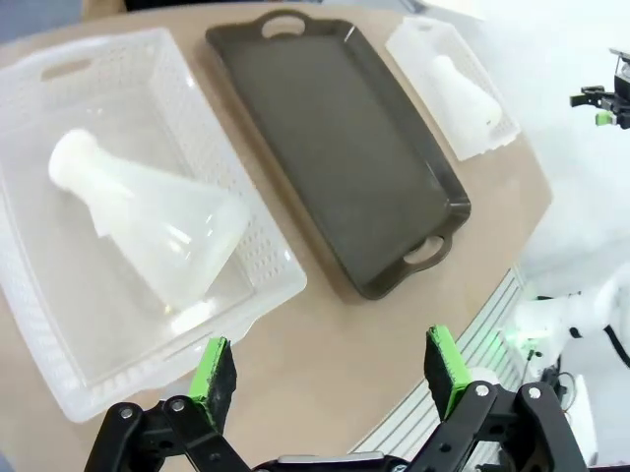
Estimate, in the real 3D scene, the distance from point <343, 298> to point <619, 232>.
145.9 cm
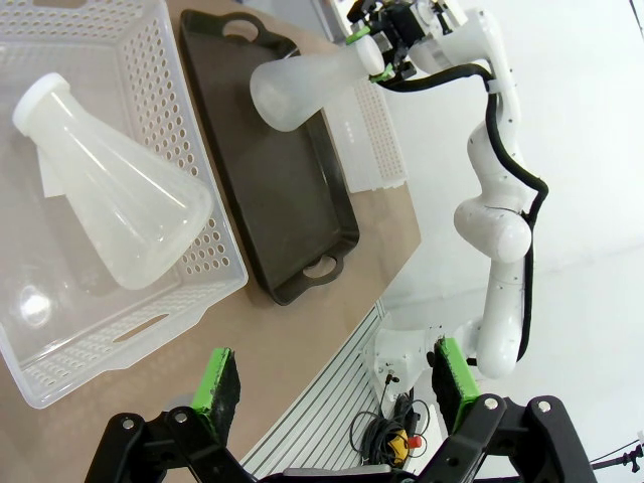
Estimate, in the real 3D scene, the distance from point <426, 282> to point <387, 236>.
95.2 cm
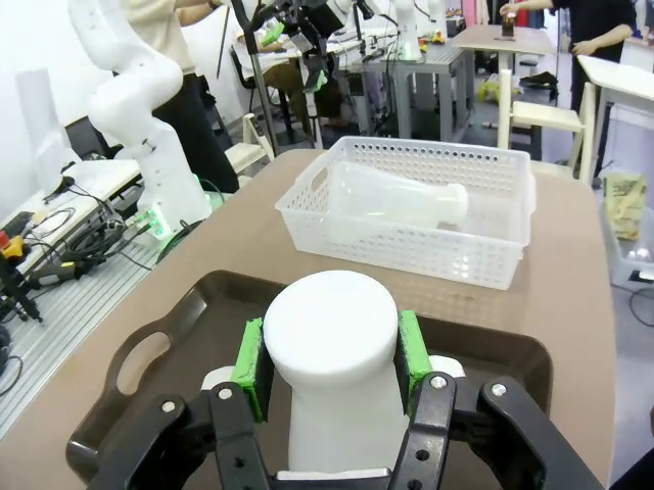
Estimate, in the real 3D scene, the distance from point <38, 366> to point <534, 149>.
271.3 cm
